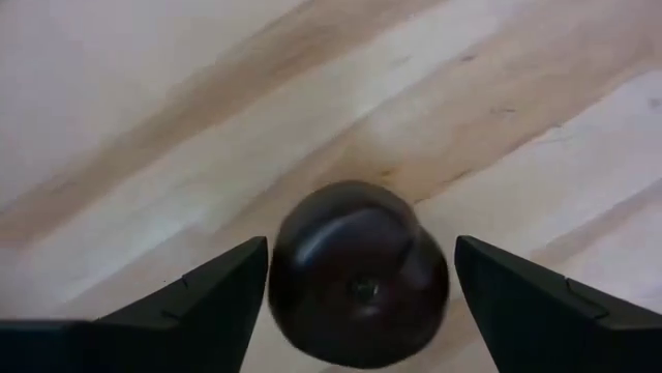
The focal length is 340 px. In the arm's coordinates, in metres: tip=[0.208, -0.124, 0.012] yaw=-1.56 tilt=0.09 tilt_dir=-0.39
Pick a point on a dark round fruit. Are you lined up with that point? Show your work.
Dark round fruit: pixel (356, 271)
Going straight down, the gripper lands at: (364, 248)
Error right in the image: about -0.005 m
Error up in the image: about 0.002 m
Image right, in the arm's axes = (cos(yaw), sin(yaw)) = (cos(-1.56), sin(-1.56)) = (0.011, -1.000)
Image up, in the arm's axes = (-sin(yaw), cos(yaw)) = (1.000, 0.011)
Move = error right * image right + error up * image up = -0.005 * (0.011, -1.000) + 0.002 * (1.000, 0.011) = (0.002, 0.005) m
Goal = tip + move = (0.208, -0.124) + (0.002, 0.005) = (0.210, -0.119) m
Length of the move = sqrt(0.002^2 + 0.005^2) = 0.005 m
Lined up (within 0.02 m)? 0.005 < 0.02, so yes
